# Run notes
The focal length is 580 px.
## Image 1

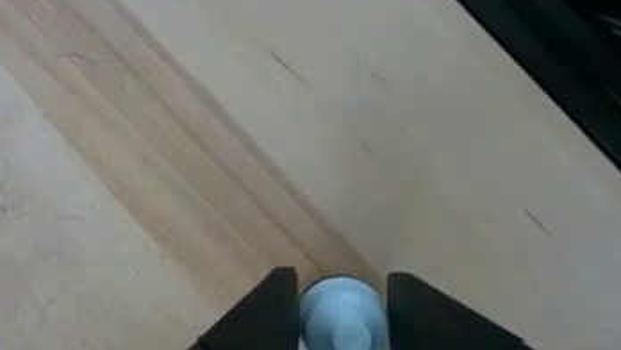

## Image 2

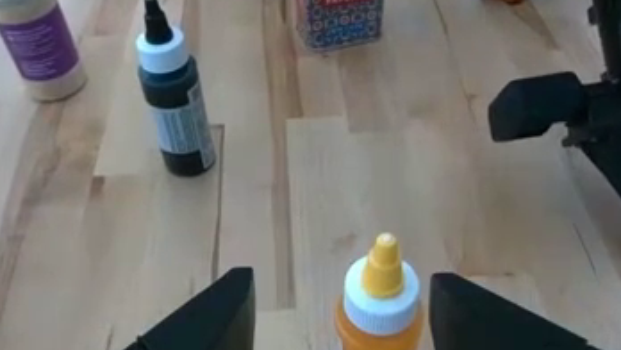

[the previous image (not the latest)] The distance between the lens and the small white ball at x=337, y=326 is 10.1 cm.
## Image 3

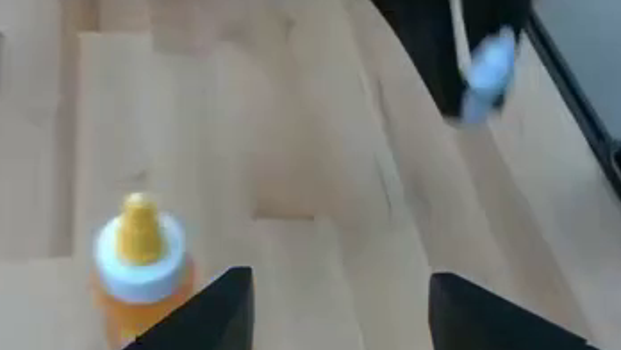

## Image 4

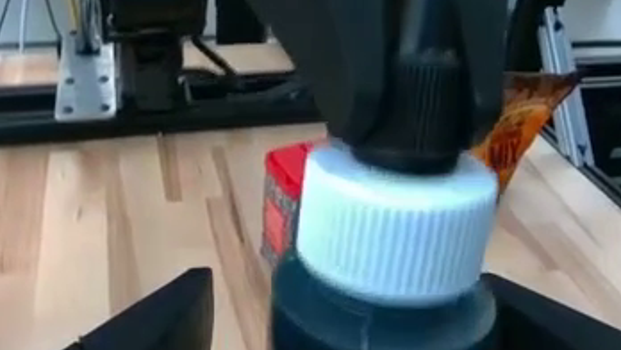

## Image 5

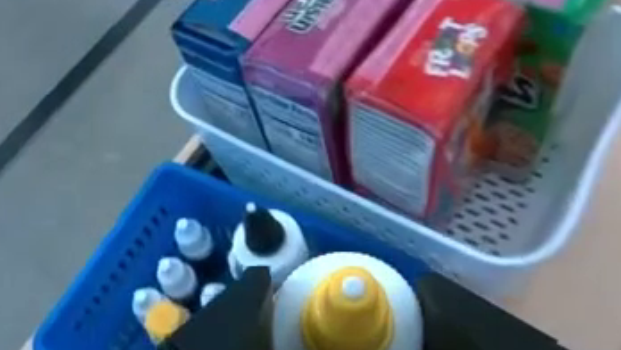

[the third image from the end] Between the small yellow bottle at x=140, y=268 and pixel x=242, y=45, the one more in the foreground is the small yellow bottle at x=140, y=268.
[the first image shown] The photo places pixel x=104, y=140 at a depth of 13.9 cm.
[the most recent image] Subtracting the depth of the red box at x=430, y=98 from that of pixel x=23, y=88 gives 143.8 cm.
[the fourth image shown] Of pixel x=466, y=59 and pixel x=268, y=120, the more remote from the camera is pixel x=268, y=120.
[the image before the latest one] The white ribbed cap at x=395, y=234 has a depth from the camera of 7.7 cm.
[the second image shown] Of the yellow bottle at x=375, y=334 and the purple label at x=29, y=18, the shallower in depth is the yellow bottle.
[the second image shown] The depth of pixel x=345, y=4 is 45.3 cm.
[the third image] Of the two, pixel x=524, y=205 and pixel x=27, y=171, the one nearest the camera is pixel x=27, y=171.
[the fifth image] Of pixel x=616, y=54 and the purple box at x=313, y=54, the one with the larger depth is pixel x=616, y=54.
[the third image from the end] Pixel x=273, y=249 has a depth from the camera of 29.3 cm.
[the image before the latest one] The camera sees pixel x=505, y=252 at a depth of 42.5 cm.
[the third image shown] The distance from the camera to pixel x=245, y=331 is 9.2 cm.
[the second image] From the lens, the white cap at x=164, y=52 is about 31.8 cm away.
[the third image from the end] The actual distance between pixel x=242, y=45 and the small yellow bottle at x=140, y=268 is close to 23.3 cm.
